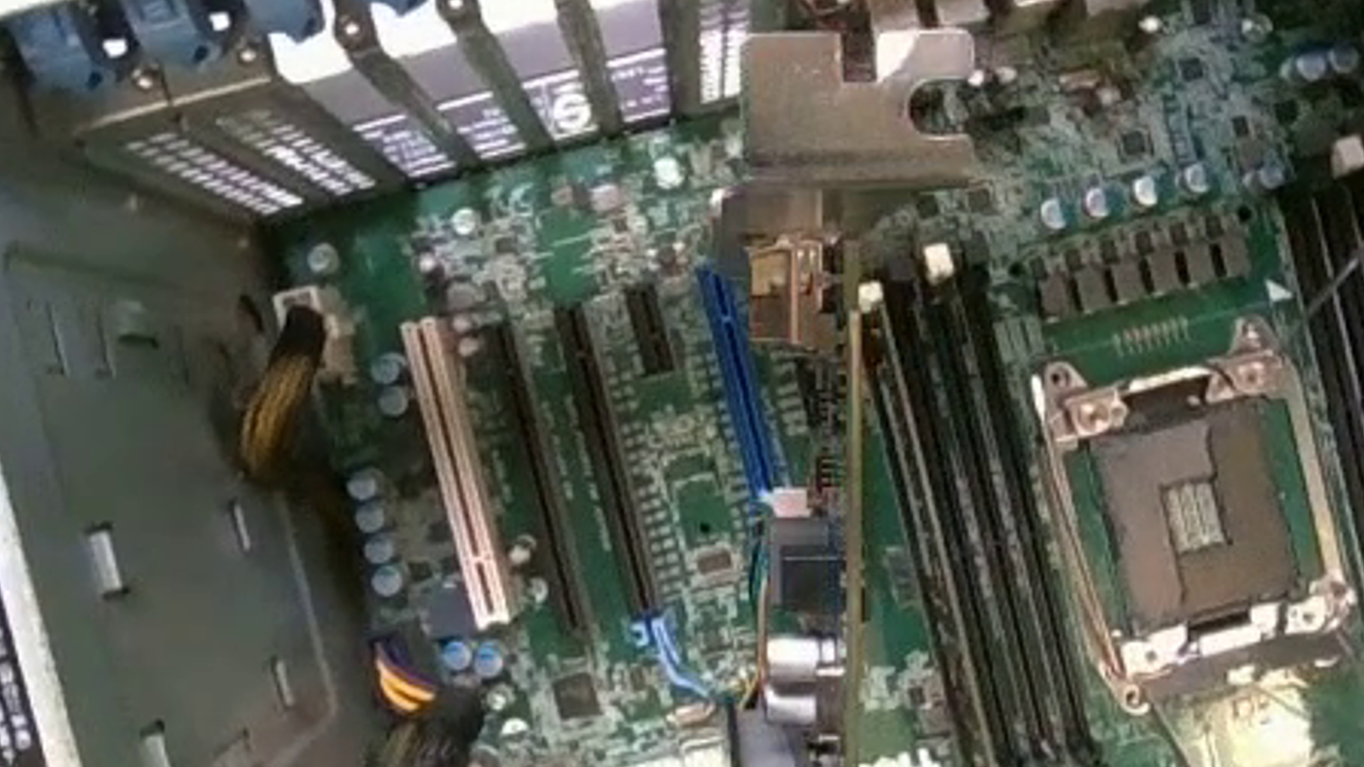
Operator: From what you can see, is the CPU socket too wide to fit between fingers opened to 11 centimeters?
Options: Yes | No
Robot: No
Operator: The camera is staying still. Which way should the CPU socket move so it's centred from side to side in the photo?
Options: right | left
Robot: left
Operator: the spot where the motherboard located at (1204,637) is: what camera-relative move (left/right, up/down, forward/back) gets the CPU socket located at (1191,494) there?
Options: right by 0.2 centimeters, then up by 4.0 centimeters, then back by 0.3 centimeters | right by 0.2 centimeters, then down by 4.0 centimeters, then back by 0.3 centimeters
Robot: right by 0.2 centimeters, then down by 4.0 centimeters, then back by 0.3 centimeters
